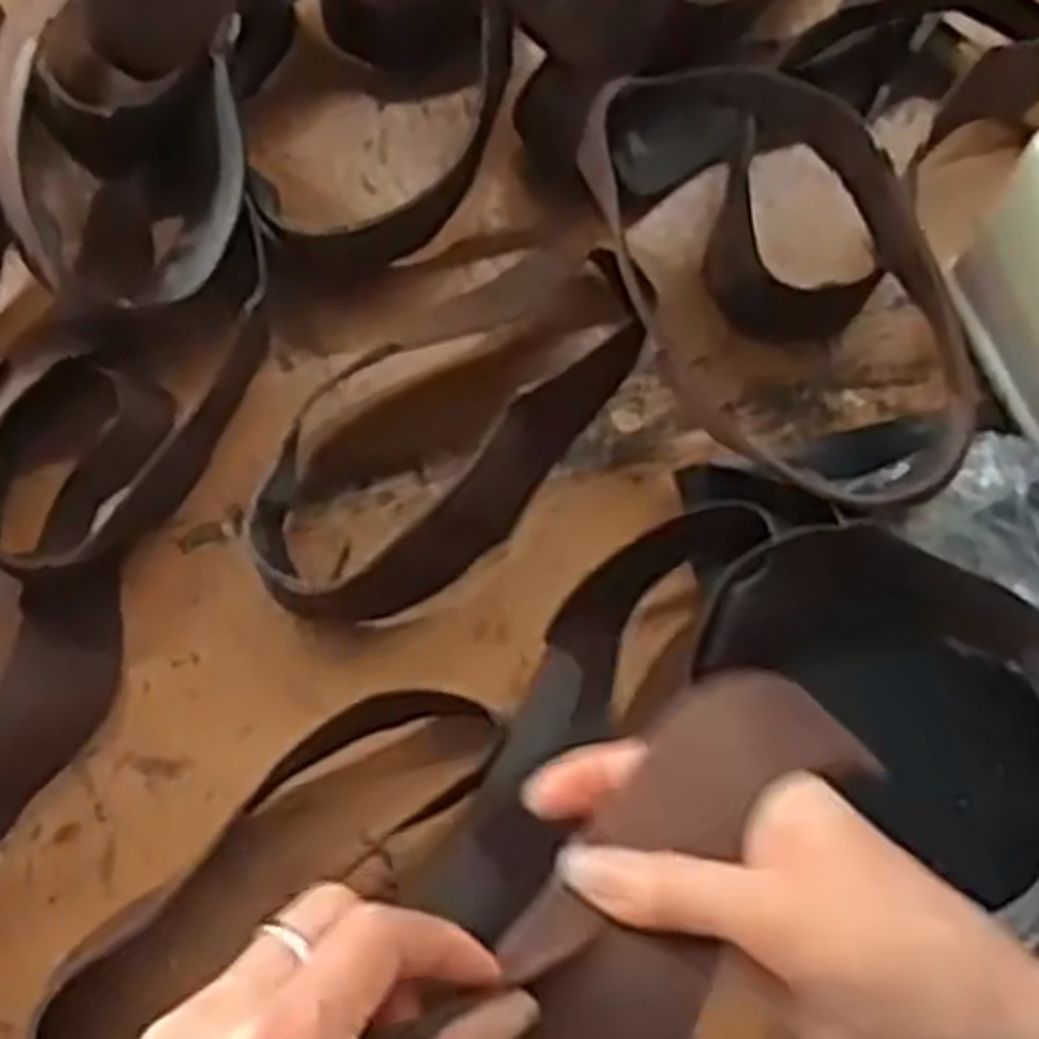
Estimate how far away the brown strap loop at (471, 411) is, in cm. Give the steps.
Opposite edges: (257, 573), (641, 315)
True span ≈ 24.5 cm
Span in pixels = sqrt((641 - 257)^2 + (573 - 315)^2) = 463 px
Focal length ≈ 1280 px
Distance = focal length * true span / span in pixels = 1280 * 24.5 / 463 = 67.7 cm
